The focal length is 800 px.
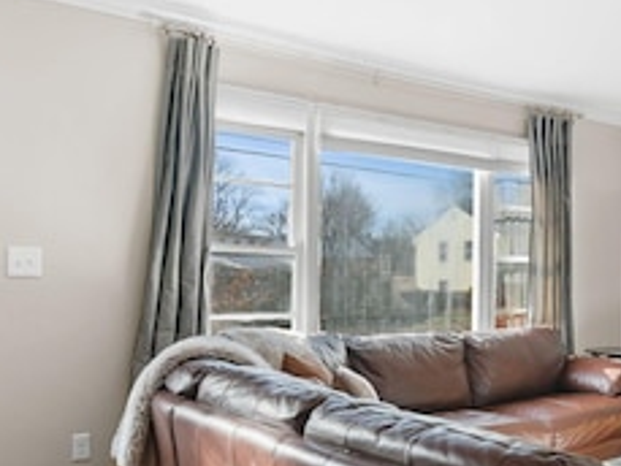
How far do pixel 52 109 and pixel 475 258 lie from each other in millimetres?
2776

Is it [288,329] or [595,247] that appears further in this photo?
[595,247]

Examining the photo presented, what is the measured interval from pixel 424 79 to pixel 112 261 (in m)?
2.22

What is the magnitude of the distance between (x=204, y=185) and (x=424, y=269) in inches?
66.6

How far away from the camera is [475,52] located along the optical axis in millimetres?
4581

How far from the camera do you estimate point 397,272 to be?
5.14 meters

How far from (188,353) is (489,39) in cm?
238

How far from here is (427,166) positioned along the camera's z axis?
531cm

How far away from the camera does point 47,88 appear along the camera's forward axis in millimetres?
4014

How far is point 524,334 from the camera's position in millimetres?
4808

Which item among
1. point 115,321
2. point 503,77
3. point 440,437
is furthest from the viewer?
point 503,77

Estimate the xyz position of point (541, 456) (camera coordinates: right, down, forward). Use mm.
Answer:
(449, 437, 1482)

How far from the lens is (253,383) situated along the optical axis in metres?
2.52

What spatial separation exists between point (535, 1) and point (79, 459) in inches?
119

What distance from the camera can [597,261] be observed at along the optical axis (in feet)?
19.3

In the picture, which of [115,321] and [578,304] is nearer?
[115,321]

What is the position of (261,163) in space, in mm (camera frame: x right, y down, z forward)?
(-226, -372, 4653)

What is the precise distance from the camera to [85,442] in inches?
158

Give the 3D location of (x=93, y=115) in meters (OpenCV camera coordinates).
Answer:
(-0.95, -0.53, 4.10)

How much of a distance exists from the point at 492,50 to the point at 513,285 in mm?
1836

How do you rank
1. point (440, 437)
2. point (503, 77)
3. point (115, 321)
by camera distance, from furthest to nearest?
point (503, 77), point (115, 321), point (440, 437)

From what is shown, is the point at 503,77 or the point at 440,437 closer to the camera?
the point at 440,437

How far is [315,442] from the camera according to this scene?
2051 millimetres
